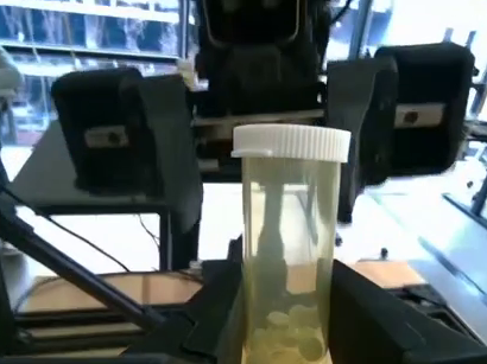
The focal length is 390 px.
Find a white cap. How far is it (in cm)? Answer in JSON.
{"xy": [263, 140], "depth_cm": 8.6}
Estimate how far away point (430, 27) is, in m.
3.570
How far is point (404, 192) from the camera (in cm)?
337.7
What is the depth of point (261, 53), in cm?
16.9
